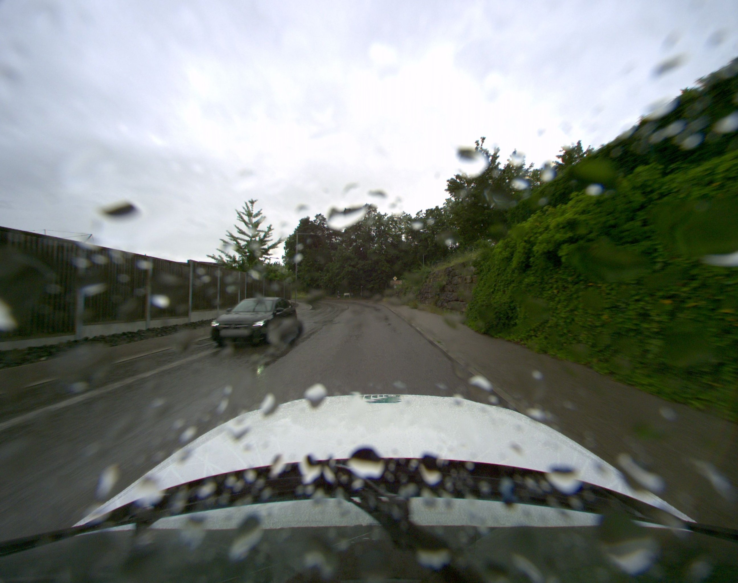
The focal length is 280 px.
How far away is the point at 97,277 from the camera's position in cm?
884

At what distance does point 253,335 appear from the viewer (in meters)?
8.66

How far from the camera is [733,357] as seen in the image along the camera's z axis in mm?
3180

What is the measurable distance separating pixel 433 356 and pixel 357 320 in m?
9.01

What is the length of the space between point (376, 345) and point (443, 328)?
3.39m

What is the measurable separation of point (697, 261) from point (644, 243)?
0.86 m

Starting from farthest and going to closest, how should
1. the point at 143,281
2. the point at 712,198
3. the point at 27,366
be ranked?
the point at 143,281 > the point at 27,366 > the point at 712,198

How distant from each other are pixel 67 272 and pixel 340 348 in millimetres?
8200

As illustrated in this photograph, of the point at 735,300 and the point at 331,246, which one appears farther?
the point at 331,246

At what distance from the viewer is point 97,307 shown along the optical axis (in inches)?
349

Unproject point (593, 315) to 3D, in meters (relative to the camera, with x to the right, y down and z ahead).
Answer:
(4.23, 0.49, 5.31)

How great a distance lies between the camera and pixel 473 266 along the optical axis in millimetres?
12719

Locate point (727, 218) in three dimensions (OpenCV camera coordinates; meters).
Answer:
(4.59, -0.91, 3.59)

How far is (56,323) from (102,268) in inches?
79.9

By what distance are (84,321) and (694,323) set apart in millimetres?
13918

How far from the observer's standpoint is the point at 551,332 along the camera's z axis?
6412mm

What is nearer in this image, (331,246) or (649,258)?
(649,258)

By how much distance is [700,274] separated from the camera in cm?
374

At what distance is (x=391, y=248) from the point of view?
2154 inches

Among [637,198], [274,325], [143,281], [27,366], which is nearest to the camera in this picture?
[637,198]

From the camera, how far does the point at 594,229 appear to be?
5278 mm

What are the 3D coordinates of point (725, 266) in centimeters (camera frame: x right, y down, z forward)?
(436, -29, 343)
